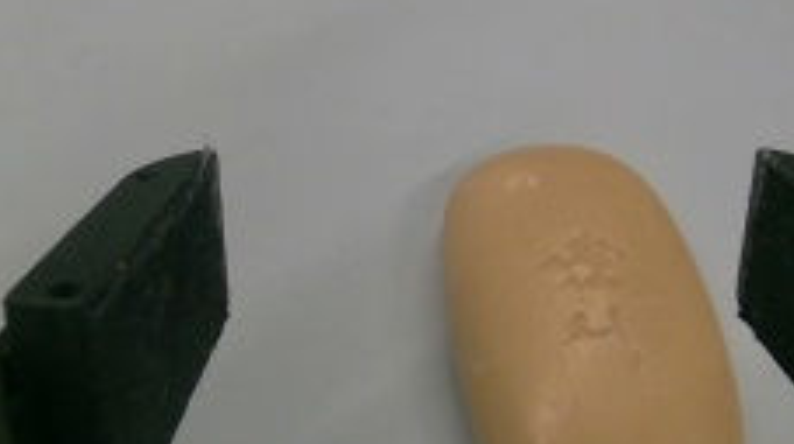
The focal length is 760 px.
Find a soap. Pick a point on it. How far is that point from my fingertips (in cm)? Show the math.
Where the fingertips would meet: pixel (467, 204), depth: about 11.4 cm
Soap: pixel (589, 347), depth: about 15.1 cm
Ahead = object depth - fingertip depth = 15.1 - 11.4 = 3.7 cm
Right of the fingertips: about 2.8 cm
Down from the fingertips: about 3.1 cm
Distance = sqrt(ahead^2 + right^2 + down^2) = sqrt(3.7^2 + 2.8^2 + 3.1^2) = 5.6 cm
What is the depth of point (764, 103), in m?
0.224
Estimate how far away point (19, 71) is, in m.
0.216
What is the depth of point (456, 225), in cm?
17.6
